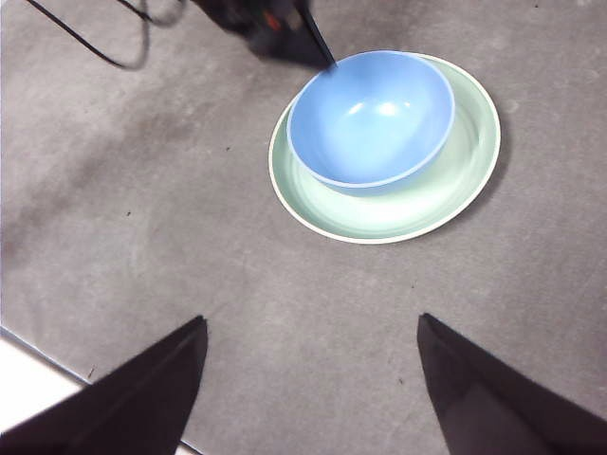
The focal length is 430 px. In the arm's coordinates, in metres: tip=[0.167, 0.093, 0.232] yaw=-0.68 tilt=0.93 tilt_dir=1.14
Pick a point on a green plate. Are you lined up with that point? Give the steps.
Green plate: at (405, 213)
Where the gripper would land, going straight down: (402, 413)
Error right in the picture ≈ 0.019 m
Error up in the picture ≈ 0.157 m
Picture right, in the arm's axes = (cos(yaw), sin(yaw)) = (cos(-0.68), sin(-0.68)) = (0.778, -0.629)
Picture up, in the arm's axes = (-sin(yaw), cos(yaw)) = (0.629, 0.778)
Move = error right × picture right + error up × picture up = 0.019 × (0.778, -0.629) + 0.157 × (0.629, 0.778) = (0.114, 0.110) m
Target = tip + move = (0.167, 0.093) + (0.114, 0.110) = (0.281, 0.203) m
Length of the move = √(0.114² + 0.110²) = 0.158 m
Lined up (within 0.02 m)? 0.158 ≥ 0.02, so no
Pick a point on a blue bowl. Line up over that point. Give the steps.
Blue bowl: at (372, 118)
Where the gripper would land, going straight down: (402, 413)
Error right in the picture ≈ -0.002 m
Error up in the picture ≈ 0.263 m
Picture right, in the arm's axes = (cos(yaw), sin(yaw)) = (cos(-0.68), sin(-0.68)) = (0.778, -0.629)
Picture up, in the arm's axes = (-sin(yaw), cos(yaw)) = (0.629, 0.778)
Move = error right × picture right + error up × picture up = -0.002 × (0.778, -0.629) + 0.263 × (0.629, 0.778) = (0.164, 0.206) m
Target = tip + move = (0.167, 0.093) + (0.164, 0.206) = (0.331, 0.299) m
Length of the move = √(0.164² + 0.206²) = 0.263 m
Lined up before the move (within 0.02 m)? 0.263 ≥ 0.02, so no
